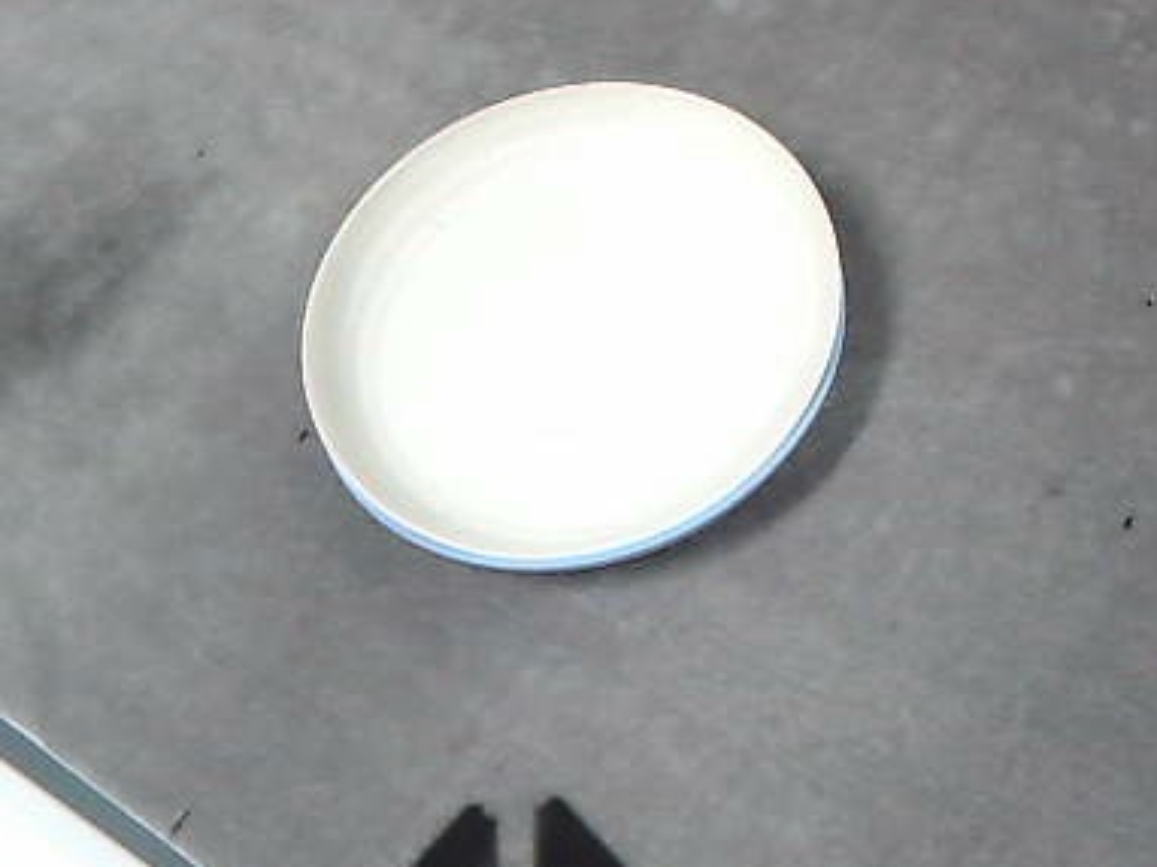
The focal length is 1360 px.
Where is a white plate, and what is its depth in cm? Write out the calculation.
Location: (576, 313)
Edges: (304, 325), (840, 325)
Size in the image = 840 - 304 = 536 px
Physical size: about 20.3 cm
Depth = focal length * physical size / size in the image = 1360 * 20.3 / 536 = 51.5 cm
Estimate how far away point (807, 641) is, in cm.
44.4
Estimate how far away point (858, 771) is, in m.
0.420
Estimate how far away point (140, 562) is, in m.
0.532
